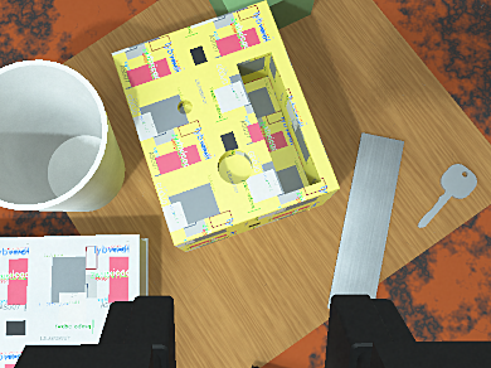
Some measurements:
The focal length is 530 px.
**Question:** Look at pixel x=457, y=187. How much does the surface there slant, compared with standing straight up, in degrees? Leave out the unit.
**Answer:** 90

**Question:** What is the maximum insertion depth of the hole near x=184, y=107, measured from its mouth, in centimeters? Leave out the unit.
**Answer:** 1

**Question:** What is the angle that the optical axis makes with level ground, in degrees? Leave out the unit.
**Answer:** 79

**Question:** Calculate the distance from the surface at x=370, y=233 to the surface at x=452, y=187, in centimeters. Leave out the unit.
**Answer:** 7

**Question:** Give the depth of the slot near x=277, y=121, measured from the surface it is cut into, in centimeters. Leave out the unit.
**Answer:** 4

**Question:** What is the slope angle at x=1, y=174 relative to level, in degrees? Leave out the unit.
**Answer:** 83

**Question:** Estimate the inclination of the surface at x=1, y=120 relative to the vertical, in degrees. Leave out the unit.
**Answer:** 7

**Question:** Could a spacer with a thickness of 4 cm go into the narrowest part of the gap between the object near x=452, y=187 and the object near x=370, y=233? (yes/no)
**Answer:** No.

